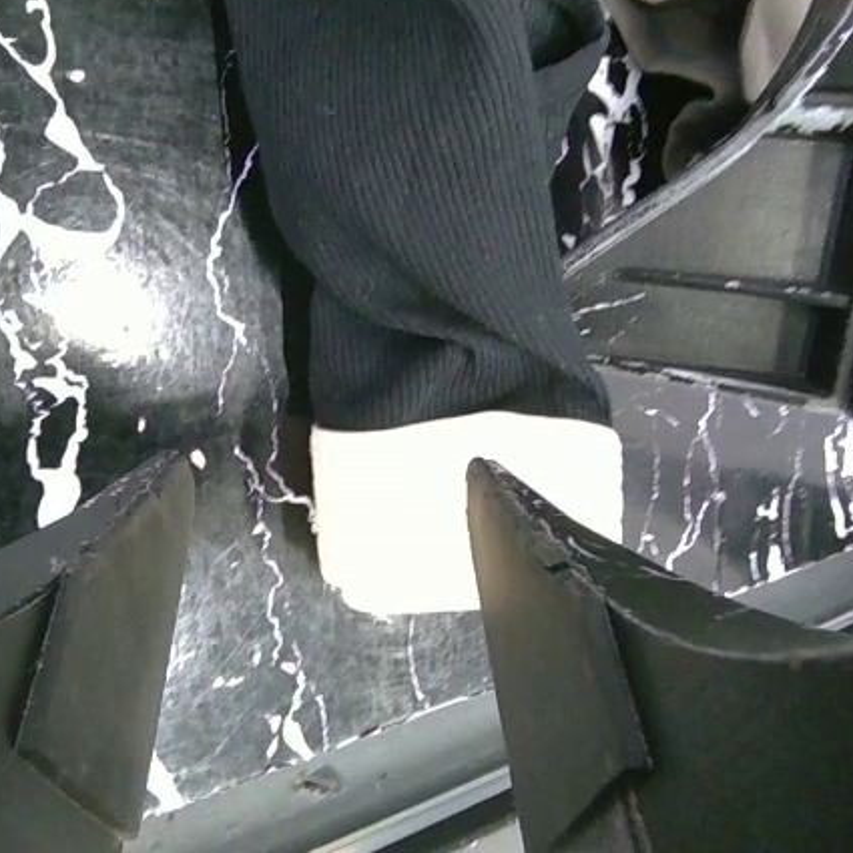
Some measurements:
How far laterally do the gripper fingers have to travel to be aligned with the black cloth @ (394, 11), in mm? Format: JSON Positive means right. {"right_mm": 11}
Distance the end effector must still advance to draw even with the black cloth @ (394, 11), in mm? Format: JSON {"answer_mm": 59}
